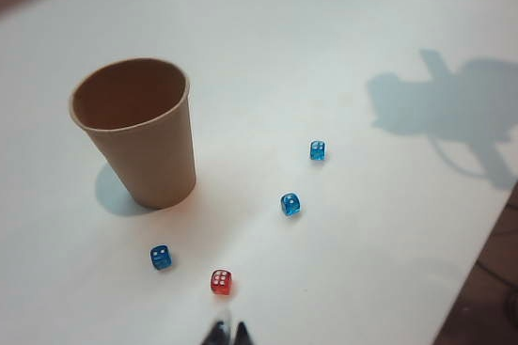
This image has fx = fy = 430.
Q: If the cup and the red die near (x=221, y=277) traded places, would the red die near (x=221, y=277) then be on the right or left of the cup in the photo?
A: Left
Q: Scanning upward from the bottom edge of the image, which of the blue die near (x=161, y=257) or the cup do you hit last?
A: The cup
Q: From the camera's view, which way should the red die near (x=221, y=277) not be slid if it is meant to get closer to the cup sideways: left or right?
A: Right
